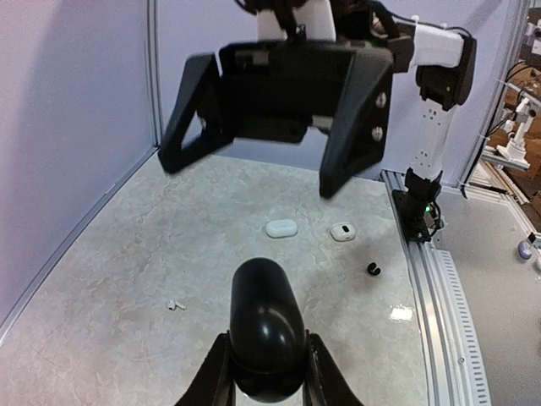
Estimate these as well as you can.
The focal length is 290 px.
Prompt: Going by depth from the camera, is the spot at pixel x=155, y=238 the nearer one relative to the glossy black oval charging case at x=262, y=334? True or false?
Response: false

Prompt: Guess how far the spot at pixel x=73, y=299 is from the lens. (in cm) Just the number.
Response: 41.2

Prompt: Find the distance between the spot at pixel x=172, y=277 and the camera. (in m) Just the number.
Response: 0.486

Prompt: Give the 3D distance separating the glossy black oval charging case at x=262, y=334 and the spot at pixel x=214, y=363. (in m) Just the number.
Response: 0.016

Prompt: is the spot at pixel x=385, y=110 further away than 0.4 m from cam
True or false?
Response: false

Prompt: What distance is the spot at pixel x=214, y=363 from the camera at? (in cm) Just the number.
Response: 7.2

